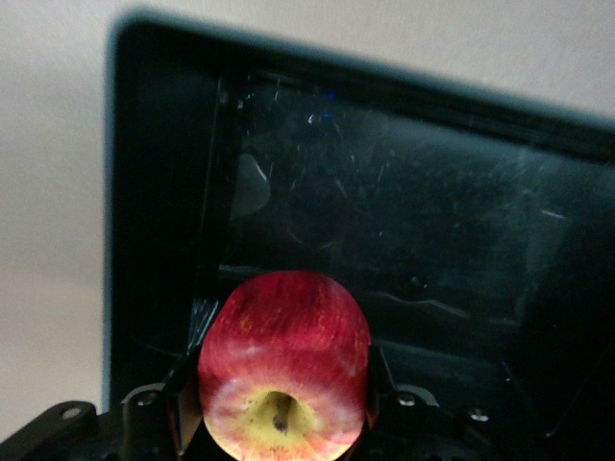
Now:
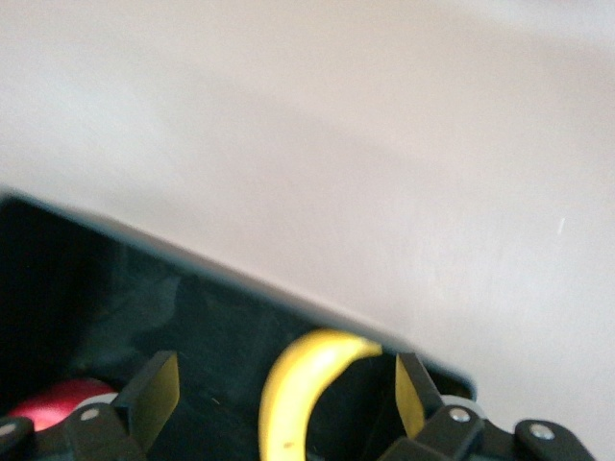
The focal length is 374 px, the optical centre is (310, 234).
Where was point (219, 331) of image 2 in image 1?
[418, 195]
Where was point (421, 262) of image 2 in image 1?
out of view
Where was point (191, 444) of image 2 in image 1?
[397, 329]
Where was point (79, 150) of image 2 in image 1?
out of view
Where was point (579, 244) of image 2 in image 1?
out of view
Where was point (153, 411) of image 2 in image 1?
on the gripper
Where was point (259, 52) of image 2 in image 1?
out of view
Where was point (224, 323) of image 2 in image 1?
[424, 183]
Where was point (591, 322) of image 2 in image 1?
out of view
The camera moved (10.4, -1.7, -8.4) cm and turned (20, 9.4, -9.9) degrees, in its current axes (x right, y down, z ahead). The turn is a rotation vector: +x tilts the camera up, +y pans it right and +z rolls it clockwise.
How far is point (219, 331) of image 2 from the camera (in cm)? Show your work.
Match in image 1: (418, 195)
Lens distortion: small
Without the rotation = (418, 195) rotated by (-20, -9.4, 9.9) degrees = (350, 340)
Disparity in x = 350 - 219 = 131 px
Pixels from centre = 350 - 310 = 40 px
Depth = (focal length * move right - pixels from centre * move ahead) / disparity = (374 * 10.4 - 40 * (-8.4)) / 131 = (3889.6 - (-336)) / 131 = 4225.6 / 131 = 32.3 cm
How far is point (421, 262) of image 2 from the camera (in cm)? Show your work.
Match in image 1: out of view, so can't triangulate
Depth by eye ≈ 33.0 cm
